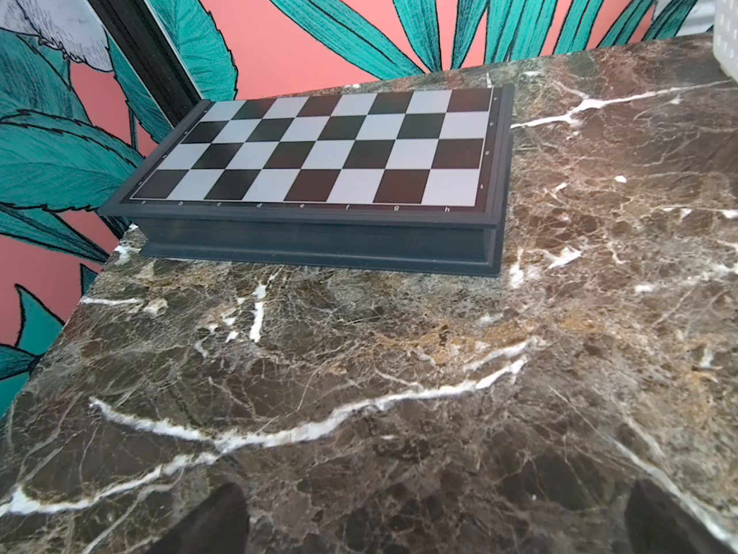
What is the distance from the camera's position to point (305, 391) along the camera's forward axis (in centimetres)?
19.6

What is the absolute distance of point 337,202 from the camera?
22.0 cm

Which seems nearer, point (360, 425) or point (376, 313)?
point (360, 425)

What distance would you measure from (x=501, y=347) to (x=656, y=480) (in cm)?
7.7

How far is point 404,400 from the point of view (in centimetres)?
17.7

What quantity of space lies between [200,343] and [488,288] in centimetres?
16.2

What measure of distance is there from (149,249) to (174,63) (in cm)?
23.9

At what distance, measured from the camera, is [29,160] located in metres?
0.340

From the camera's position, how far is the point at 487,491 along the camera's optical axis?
0.144 m

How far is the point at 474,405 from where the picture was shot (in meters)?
0.165

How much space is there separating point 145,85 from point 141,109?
0.91 inches

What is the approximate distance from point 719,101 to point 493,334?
241 millimetres

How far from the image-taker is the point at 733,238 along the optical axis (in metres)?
0.173

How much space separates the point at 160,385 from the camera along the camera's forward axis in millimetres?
224

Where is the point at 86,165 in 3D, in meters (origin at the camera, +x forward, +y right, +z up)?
(0.382, -0.238, 0.090)

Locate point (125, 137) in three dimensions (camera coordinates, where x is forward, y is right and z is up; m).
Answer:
(0.421, -0.229, 0.126)

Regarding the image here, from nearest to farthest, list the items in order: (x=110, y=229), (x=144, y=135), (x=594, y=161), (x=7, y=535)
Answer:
(x=7, y=535) < (x=594, y=161) < (x=110, y=229) < (x=144, y=135)

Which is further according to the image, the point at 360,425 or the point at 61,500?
the point at 61,500

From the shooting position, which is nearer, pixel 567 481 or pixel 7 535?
pixel 567 481

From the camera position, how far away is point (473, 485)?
147 mm

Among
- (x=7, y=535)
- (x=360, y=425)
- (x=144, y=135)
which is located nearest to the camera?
(x=360, y=425)

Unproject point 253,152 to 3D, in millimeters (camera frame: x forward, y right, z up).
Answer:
(272, -72, 76)

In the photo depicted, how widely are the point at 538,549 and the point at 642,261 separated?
138 millimetres
